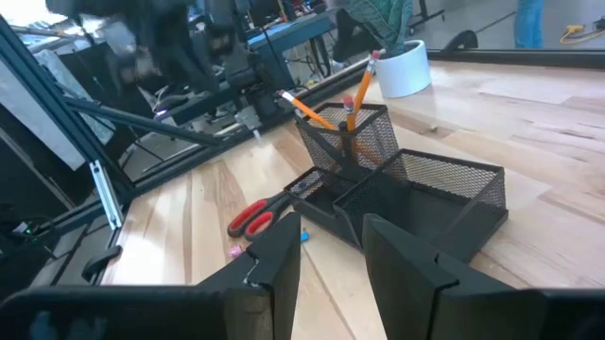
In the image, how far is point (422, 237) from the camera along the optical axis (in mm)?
279

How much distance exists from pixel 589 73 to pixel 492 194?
307 mm

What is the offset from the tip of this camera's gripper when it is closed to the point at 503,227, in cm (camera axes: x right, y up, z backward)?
(15.9, -2.9, -14.8)

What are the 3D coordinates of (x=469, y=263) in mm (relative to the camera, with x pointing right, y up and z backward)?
(132, -73, -242)

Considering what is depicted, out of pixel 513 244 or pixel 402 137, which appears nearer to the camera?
pixel 513 244

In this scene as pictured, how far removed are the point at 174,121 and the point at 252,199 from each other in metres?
0.740

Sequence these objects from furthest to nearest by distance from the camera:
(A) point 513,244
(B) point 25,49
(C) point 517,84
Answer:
1. (B) point 25,49
2. (C) point 517,84
3. (A) point 513,244

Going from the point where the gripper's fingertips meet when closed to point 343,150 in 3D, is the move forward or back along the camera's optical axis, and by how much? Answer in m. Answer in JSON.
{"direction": "forward", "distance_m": 0.210}

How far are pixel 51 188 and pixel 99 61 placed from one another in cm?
152.3

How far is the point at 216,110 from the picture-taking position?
111.4cm

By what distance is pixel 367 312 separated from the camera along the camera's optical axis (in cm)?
24.1

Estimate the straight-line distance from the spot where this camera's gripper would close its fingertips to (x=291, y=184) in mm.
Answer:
271

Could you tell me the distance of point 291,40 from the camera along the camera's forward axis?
112.6 centimetres

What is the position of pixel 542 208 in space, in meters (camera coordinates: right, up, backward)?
(0.202, -0.031, -0.258)

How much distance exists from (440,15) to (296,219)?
5182mm

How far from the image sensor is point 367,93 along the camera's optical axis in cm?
65.5

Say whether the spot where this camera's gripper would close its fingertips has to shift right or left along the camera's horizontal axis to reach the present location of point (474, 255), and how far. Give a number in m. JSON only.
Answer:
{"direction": "right", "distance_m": 0.126}

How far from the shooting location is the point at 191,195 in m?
0.566

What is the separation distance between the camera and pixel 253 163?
0.574 m

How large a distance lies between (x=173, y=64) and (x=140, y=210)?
331mm

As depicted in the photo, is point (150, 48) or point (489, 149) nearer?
point (489, 149)

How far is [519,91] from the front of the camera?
1.406 feet

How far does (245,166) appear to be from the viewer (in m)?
0.581

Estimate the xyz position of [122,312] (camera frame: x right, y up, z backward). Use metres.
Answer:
(-0.021, -0.016, -0.035)

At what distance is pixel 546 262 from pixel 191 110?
1065 mm

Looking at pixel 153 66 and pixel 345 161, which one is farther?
pixel 153 66

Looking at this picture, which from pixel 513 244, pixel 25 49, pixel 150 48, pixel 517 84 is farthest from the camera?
pixel 25 49
